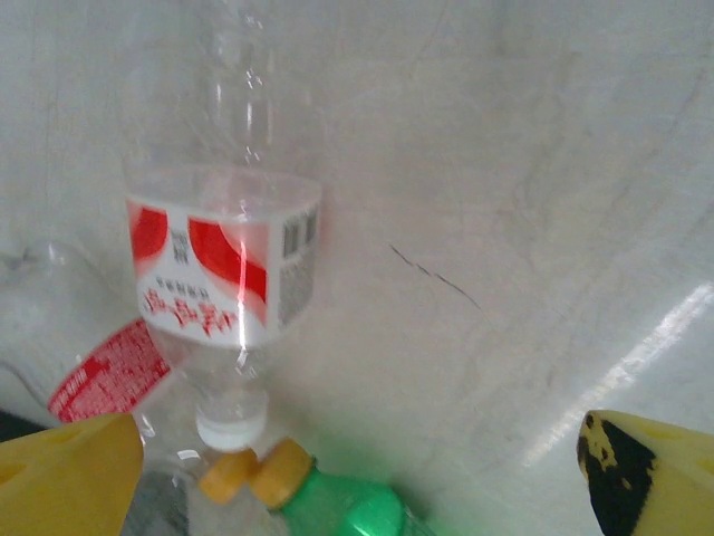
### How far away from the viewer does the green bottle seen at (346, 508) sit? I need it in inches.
8.0 inches or so.

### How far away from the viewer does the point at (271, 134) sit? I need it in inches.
7.2 inches or so.

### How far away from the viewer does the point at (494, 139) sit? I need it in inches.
6.2 inches or so.

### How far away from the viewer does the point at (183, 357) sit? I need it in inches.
6.3 inches or so.

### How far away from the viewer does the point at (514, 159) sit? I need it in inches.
6.2 inches or so.

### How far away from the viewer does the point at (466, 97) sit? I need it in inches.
6.1 inches or so.

